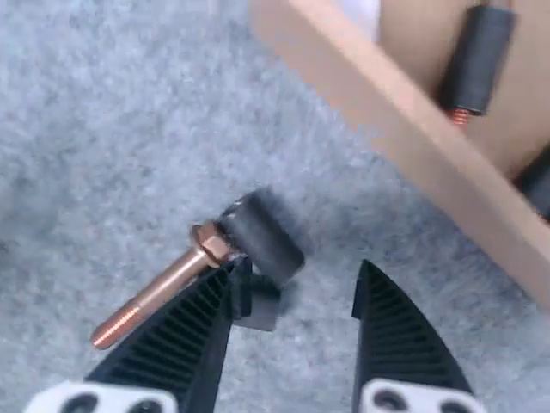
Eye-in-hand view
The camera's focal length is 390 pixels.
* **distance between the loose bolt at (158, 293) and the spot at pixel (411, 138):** 11.1 centimetres
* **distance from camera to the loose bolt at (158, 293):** 15.4 centimetres
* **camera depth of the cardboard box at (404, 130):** 10.0 centimetres
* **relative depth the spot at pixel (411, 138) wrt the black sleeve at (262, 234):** -4.3 centimetres
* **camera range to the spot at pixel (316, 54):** 10.4 centimetres
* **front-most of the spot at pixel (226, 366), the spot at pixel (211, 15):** the spot at pixel (211, 15)
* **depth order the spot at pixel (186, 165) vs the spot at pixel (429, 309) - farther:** the spot at pixel (429, 309)
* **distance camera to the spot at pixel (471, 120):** 15.6 centimetres
